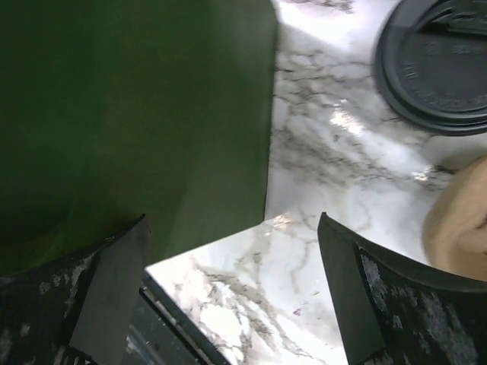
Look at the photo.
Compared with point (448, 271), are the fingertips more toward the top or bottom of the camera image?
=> top
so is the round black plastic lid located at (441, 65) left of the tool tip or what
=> no
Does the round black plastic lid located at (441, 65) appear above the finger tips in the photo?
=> yes
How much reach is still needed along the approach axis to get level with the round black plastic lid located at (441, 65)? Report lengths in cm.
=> 6.5 centimetres
